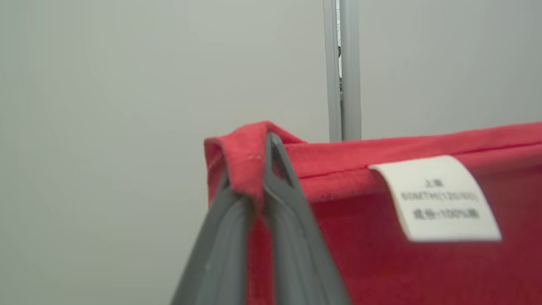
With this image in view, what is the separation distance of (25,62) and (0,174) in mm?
222

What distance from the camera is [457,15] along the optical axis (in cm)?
58.6

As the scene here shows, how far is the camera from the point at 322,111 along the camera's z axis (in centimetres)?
59.8

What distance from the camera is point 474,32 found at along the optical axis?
0.598 metres

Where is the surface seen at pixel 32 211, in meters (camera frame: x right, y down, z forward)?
(-0.469, 0.117, 0.568)

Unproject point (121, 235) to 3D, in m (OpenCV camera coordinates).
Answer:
(-0.304, 0.169, 0.607)

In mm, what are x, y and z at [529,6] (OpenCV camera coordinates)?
(558, -313, 595)

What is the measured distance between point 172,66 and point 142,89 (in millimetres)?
73

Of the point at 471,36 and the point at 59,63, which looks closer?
the point at 59,63

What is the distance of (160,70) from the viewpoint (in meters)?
0.558

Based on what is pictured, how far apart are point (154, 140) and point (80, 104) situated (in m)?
0.153

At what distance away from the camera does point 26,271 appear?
590mm

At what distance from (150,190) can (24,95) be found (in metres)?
0.295

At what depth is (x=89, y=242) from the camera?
1.963 feet

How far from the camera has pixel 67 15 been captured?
0.508 metres

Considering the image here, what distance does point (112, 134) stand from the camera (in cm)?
56.5

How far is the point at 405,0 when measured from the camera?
0.565m

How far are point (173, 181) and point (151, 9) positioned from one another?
13.43 inches

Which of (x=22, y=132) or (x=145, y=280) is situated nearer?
(x=22, y=132)

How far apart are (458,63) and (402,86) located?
0.133 metres

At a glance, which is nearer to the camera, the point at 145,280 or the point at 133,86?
the point at 133,86
